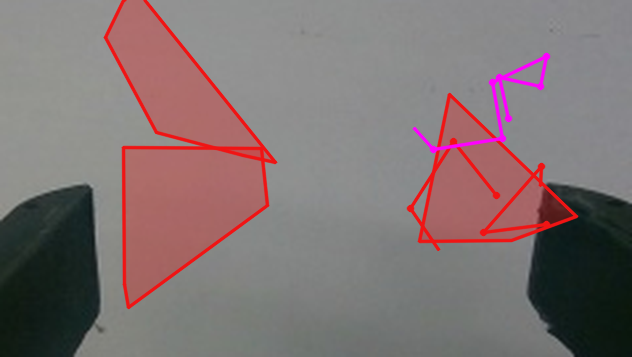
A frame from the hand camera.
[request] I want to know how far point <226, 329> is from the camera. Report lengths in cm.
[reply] 15.1 cm.
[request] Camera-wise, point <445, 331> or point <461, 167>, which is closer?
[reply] Point <445, 331>.
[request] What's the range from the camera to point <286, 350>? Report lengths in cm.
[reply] 14.8 cm.
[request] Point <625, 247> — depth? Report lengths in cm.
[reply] 8.1 cm.
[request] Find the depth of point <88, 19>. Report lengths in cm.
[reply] 22.6 cm.
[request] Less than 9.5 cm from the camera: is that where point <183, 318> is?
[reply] Nope.
